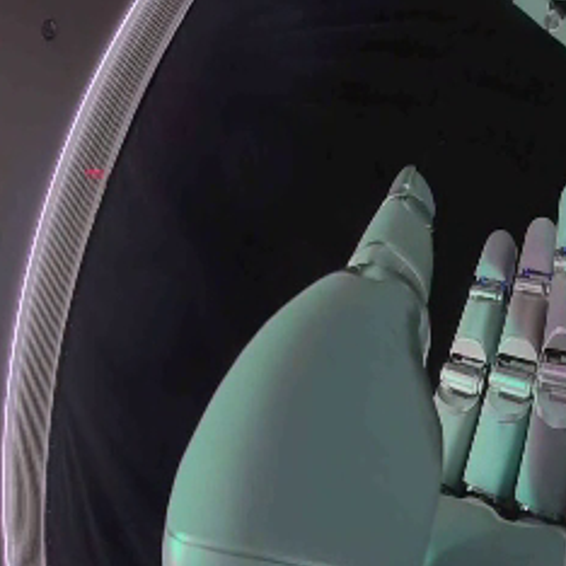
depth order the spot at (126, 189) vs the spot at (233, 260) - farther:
the spot at (126, 189)
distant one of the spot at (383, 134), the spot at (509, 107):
the spot at (383, 134)
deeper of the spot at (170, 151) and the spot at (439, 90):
the spot at (170, 151)
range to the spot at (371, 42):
0.668 m
